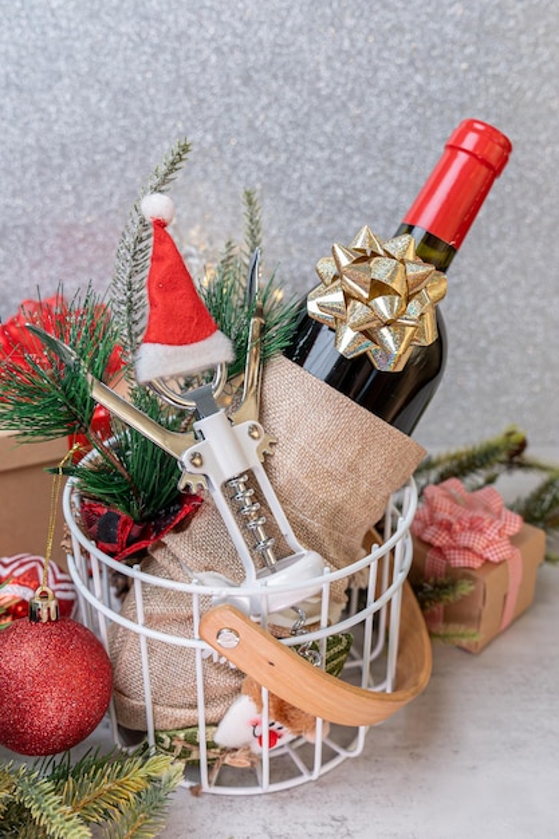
<question>Give the true size of the miniature santa hat along its longest axis.
1. 0.085 meters 2. 0.057 meters 3. 0.039 meters</question>
<answer>1. 0.085 meters</answer>
<question>How wide does the red wine bottle at x=435, y=248 measure?
1. 0.045 meters 2. 0.072 meters 3. 0.018 meters 4. 0.028 meters</question>
<answer>2. 0.072 meters</answer>
<question>need width of the kraft paper gift box at x=475, y=559
1. 0.085 meters 2. 0.388 meters 3. 0.181 meters</question>
<answer>1. 0.085 meters</answer>
<question>From the camera, how far is the red wine bottle at x=435, y=248?
1. 1.307 meters 2. 0.704 meters</question>
<answer>2. 0.704 meters</answer>
